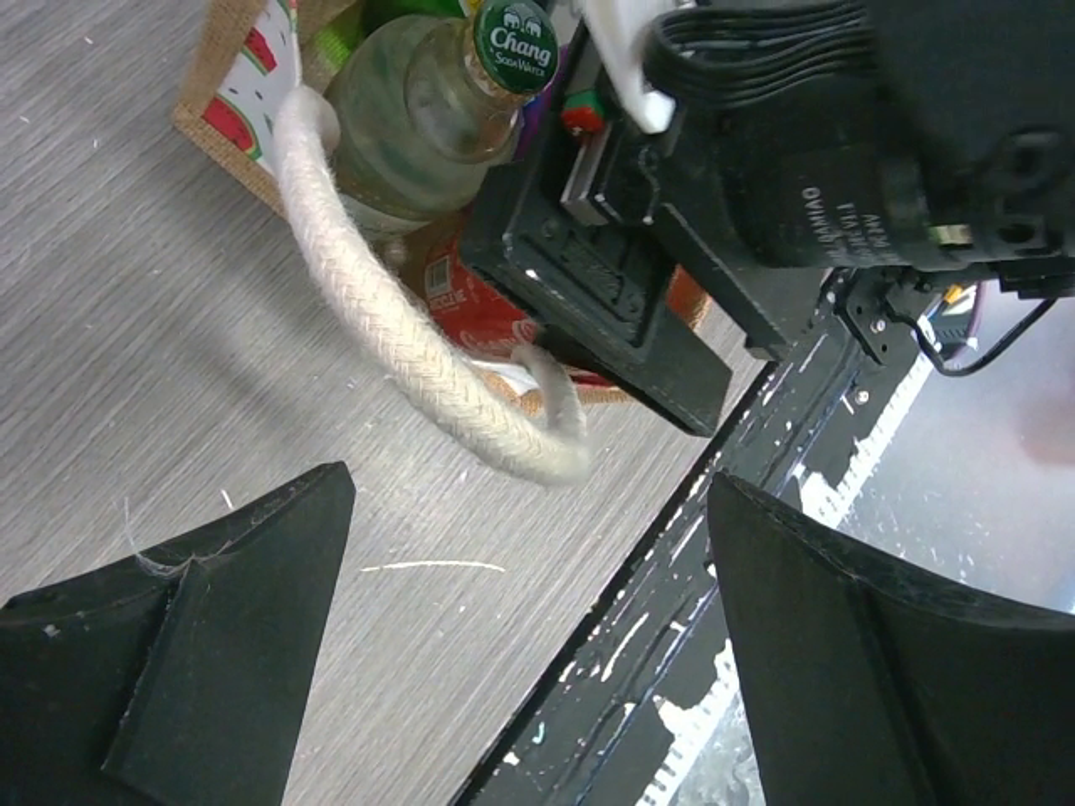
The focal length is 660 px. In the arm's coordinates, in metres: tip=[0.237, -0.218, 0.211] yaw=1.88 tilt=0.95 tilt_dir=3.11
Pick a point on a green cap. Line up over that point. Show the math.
Green cap: pixel (513, 44)
Spot straight below the gripper: (356, 434)
Offset right in the picture: about 0.008 m
Offset up in the picture: about 0.114 m
Picture right, in the arm's axes = (cos(yaw), sin(yaw)) = (cos(1.88), sin(1.88)) = (-0.304, 0.953)
Picture up, in the arm's axes = (-sin(yaw), cos(yaw)) = (-0.953, -0.304)
Move = offset right * picture right + offset up * picture up = 0.008 * (-0.304, 0.953) + 0.114 * (-0.953, -0.304) = (-0.111, -0.027) m
New position = tip + move = (0.237, -0.218) + (-0.111, -0.027) = (0.126, -0.245) m
Distance to move = sqrt((-0.111)^2 + (-0.027)^2) = 0.114 m
Lined up before the move (within 0.02 m)? 0.114 >= 0.02, so no
